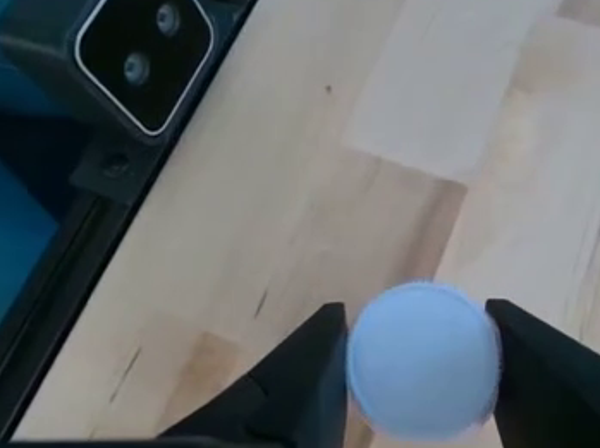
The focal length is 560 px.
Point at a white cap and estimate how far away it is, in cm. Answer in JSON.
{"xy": [423, 333], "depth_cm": 9.5}
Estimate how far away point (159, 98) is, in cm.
16.5
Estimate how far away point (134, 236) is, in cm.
17.3
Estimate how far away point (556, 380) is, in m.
0.07
